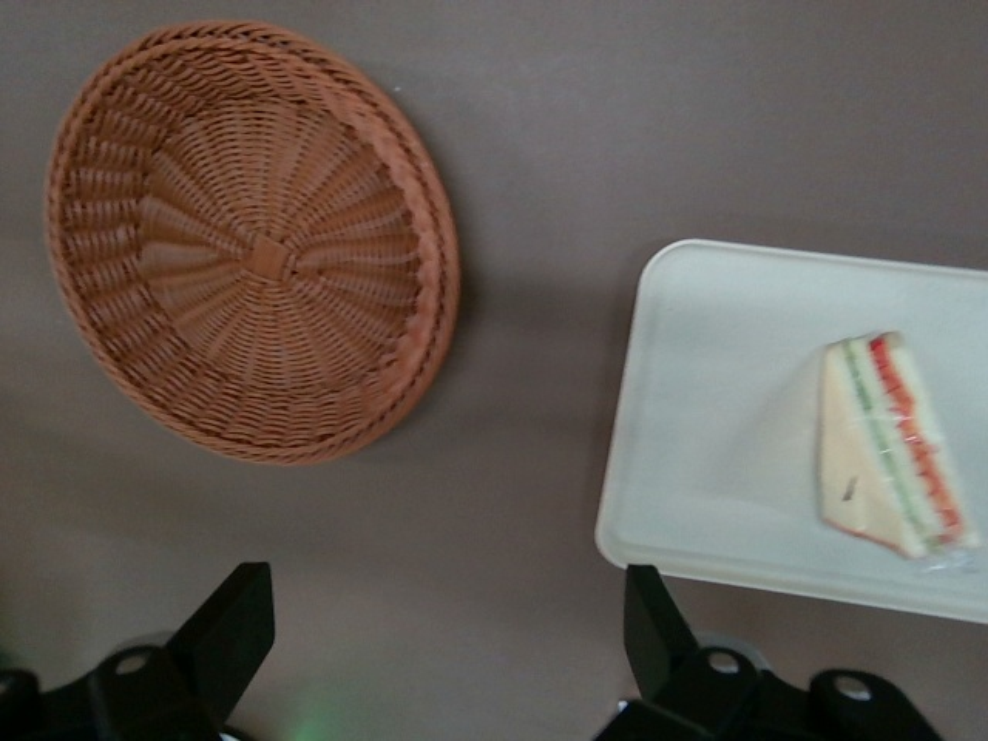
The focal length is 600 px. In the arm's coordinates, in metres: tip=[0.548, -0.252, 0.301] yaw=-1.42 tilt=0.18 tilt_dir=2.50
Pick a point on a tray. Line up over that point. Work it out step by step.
Tray: pixel (707, 500)
Going straight down, the gripper lands at: (531, 333)
Error right in the image ≈ 0.140 m
Error up in the image ≈ -0.131 m
Image right, in the arm's axes = (cos(yaw), sin(yaw)) = (cos(-1.42), sin(-1.42)) = (0.150, -0.989)
Image up, in the arm's axes = (-sin(yaw), cos(yaw)) = (0.989, 0.150)
Move = error right * image right + error up * image up = 0.140 * (0.150, -0.989) + (-0.131) * (0.989, 0.150) = (-0.109, -0.158) m
New position = tip + move = (0.548, -0.252) + (-0.109, -0.158) = (0.439, -0.410) m
Distance to move = sqrt((-0.109)^2 + (-0.158)^2) = 0.192 m
Lined up before moving (within 0.02 m)? 0.192 >= 0.02, so no
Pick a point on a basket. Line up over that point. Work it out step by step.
Basket: pixel (252, 235)
Going straight down, the gripper lands at: (531, 333)
Error right in the image ≈ -0.203 m
Error up in the image ≈ 0.072 m
Image right, in the arm's axes = (cos(yaw), sin(yaw)) = (cos(-1.42), sin(-1.42)) = (0.150, -0.989)
Image up, in the arm's axes = (-sin(yaw), cos(yaw)) = (0.989, 0.150)
Move = error right * image right + error up * image up = -0.203 * (0.150, -0.989) + 0.072 * (0.989, 0.150) = (0.041, 0.212) m
New position = tip + move = (0.548, -0.252) + (0.041, 0.212) = (0.589, -0.040) m
Distance to move = sqrt(0.041^2 + 0.212^2) = 0.216 m
Lined up before moving (within 0.02 m)? 0.216 >= 0.02, so no
